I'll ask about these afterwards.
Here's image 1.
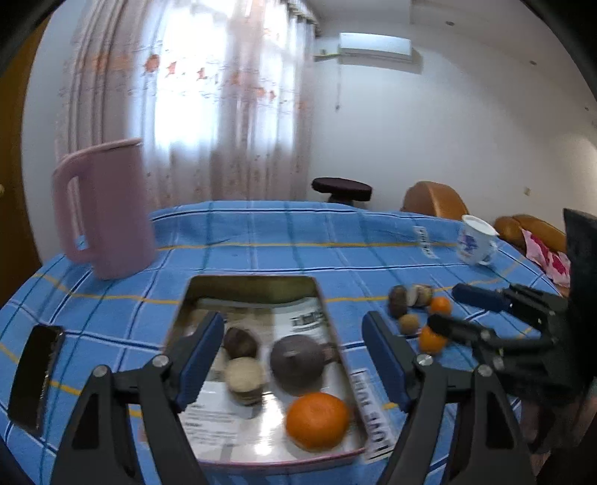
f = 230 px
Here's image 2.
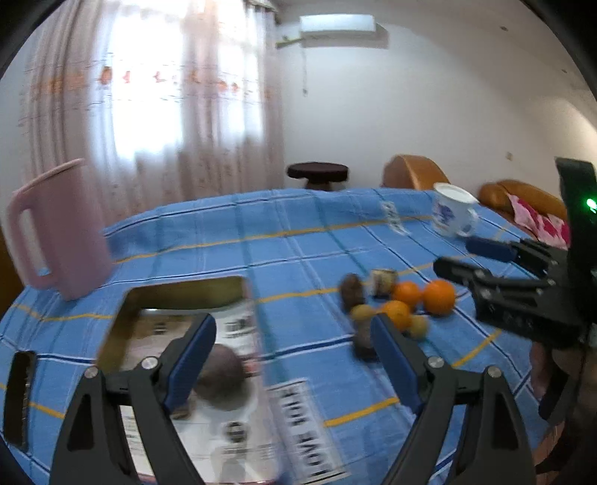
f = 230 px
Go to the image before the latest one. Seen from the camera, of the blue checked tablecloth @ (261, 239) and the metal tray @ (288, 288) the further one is the blue checked tablecloth.
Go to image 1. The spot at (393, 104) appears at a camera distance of 1919 mm.
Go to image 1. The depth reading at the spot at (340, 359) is 183 mm.
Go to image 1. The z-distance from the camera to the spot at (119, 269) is 289 mm.
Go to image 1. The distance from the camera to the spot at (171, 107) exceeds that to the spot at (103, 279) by 556 mm.
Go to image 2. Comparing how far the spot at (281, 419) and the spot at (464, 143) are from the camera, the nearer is the spot at (281, 419).
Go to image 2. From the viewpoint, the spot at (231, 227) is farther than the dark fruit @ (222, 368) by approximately 253 mm.
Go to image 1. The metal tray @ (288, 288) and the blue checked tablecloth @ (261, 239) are 173 mm apart.
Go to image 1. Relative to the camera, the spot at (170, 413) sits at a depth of 51 mm.
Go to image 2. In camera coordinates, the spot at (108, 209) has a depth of 754 mm.
